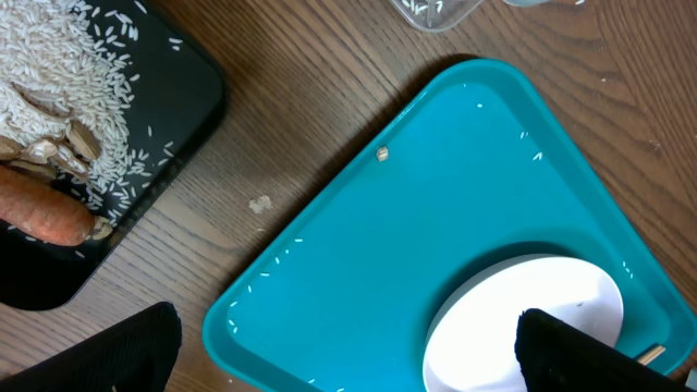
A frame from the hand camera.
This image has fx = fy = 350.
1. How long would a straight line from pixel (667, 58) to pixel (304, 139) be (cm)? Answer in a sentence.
The Euclidean distance from pixel (667, 58) to pixel (304, 139) measures 26.9 cm.
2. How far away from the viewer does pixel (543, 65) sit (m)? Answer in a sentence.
From the viewpoint of this photo, pixel (543, 65) is 0.242 m away.
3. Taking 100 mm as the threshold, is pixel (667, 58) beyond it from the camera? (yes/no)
yes
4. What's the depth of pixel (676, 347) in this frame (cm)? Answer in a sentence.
Pixel (676, 347) has a depth from the camera of 36.4 cm.
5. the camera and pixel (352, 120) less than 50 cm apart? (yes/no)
yes
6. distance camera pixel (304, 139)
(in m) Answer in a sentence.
Seen from the camera, pixel (304, 139) lies at a depth of 0.235 m.
